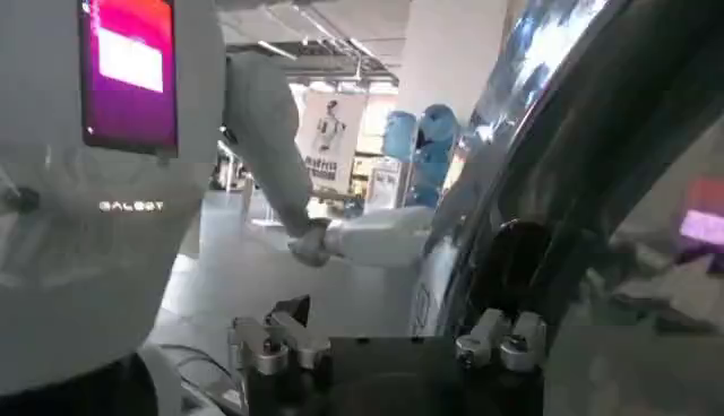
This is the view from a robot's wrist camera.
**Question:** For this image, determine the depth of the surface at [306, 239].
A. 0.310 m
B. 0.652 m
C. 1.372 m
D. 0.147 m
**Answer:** B. 0.652 m

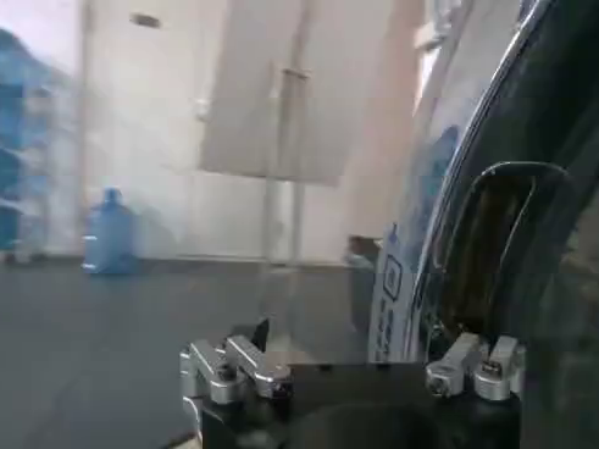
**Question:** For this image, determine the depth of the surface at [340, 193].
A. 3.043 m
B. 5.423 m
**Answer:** A. 3.043 m

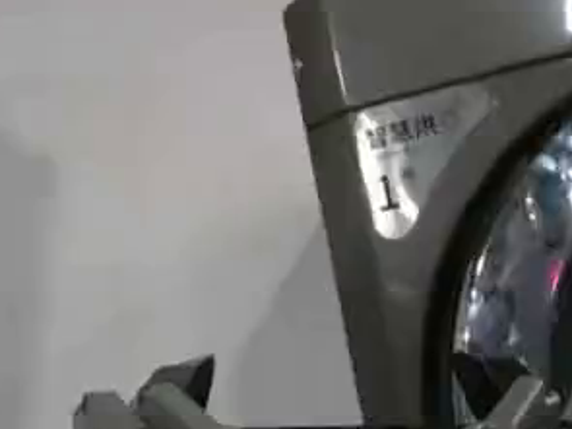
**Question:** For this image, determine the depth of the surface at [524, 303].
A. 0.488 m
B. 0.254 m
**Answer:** A. 0.488 m

